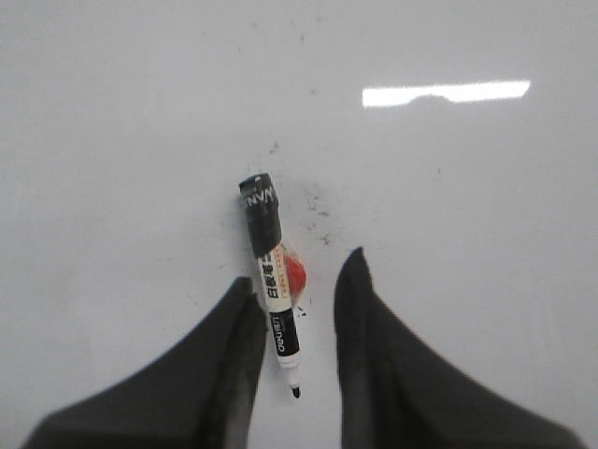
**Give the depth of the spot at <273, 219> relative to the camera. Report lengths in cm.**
Maybe 26.9 centimeters.

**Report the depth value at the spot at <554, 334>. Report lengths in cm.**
I'd estimate 29.3 centimeters.

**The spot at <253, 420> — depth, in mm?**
319 millimeters or so.

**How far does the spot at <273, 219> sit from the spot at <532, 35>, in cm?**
Around 18.2 centimeters.

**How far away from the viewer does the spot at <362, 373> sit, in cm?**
The camera is 9.2 centimeters from the spot at <362, 373>.

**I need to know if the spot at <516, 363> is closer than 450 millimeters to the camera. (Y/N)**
Y

